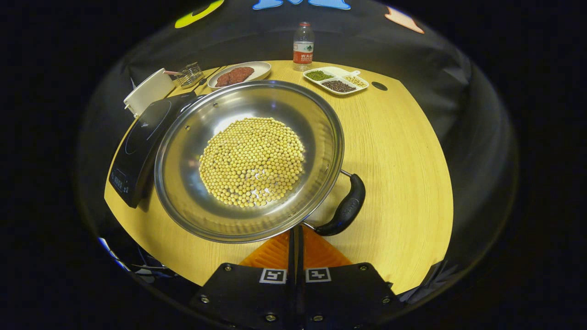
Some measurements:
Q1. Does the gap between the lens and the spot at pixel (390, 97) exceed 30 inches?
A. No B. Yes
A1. A

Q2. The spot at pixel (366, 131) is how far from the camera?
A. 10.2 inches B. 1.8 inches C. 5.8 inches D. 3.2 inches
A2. A

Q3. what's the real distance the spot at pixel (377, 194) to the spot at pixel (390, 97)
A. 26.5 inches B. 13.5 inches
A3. B

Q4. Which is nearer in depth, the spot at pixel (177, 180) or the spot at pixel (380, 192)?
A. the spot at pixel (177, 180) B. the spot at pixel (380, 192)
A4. A

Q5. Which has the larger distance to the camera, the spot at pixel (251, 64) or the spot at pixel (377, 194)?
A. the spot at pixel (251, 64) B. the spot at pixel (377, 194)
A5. A

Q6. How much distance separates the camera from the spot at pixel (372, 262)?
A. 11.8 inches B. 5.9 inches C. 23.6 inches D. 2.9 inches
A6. B

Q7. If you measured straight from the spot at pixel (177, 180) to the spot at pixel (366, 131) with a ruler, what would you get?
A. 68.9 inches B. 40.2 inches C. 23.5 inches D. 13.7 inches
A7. D

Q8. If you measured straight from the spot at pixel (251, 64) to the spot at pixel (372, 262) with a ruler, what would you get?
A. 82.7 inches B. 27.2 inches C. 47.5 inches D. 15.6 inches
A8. B

